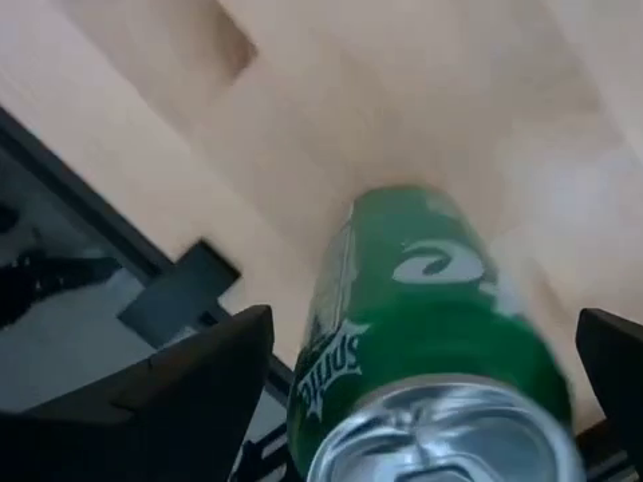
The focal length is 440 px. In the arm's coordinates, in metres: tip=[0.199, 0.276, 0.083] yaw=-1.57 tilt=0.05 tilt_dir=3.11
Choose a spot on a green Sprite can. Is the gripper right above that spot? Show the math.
Green Sprite can: pixel (423, 335)
Going straight down, the gripper lands at: (424, 318)
Offset right in the picture ≈ -0.003 m
Offset up in the picture ≈ 0.012 m (as if seen from straight overhead; perspective puts the point's pixel below the landing spot)
Picture right, in the arm's axes = (cos(yaw), sin(yaw)) = (cos(-1.57), sin(-1.57)) = (0.001, -1.000)
Picture up, in the arm's axes = (-sin(yaw), cos(yaw)) = (1.000, 0.001)
Move = offset right × picture right + offset up × picture up = -0.003 × (0.001, -1.000) + 0.012 × (1.000, 0.001) = (0.012, 0.003) m
Goal = tip + move = (0.199, 0.276) + (0.012, 0.003) = (0.211, 0.279) m
Distance to move = √(0.012² + 0.003²) = 0.012 m
Lined up (within 0.02 m)? 0.012 < 0.02, so yes
